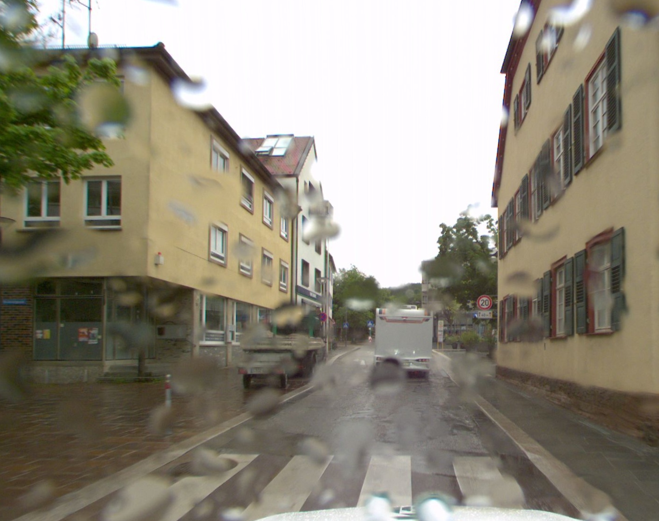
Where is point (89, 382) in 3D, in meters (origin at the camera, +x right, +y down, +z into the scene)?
(-7.61, 4.00, 15.84)

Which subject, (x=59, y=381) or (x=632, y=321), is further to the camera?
(x=59, y=381)

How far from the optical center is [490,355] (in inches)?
1107

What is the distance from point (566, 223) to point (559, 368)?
3.05 m

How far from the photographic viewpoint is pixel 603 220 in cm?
718

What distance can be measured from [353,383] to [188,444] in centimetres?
800

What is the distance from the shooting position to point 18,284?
16823 millimetres

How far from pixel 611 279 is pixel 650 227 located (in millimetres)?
1183

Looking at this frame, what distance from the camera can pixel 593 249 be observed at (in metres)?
7.78

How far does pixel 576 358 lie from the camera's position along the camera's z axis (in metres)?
8.02

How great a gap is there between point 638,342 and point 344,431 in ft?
15.0

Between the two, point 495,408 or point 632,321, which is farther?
point 495,408

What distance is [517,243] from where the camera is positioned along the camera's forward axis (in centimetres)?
1371

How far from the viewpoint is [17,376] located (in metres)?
16.2

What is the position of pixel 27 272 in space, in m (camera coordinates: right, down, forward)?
(-9.49, 0.57, 16.65)

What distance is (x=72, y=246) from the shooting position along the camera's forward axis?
54.3 ft

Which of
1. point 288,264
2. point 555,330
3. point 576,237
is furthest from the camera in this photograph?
point 288,264

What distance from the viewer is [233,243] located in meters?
22.6

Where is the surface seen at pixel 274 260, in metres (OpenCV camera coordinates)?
(-3.03, 0.16, 28.26)

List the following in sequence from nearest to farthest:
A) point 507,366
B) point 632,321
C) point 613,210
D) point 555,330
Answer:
point 632,321 < point 613,210 < point 555,330 < point 507,366

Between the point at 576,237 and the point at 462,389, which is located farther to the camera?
the point at 462,389

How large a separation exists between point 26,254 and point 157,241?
13.2ft

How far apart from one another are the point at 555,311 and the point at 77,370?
14.9 meters
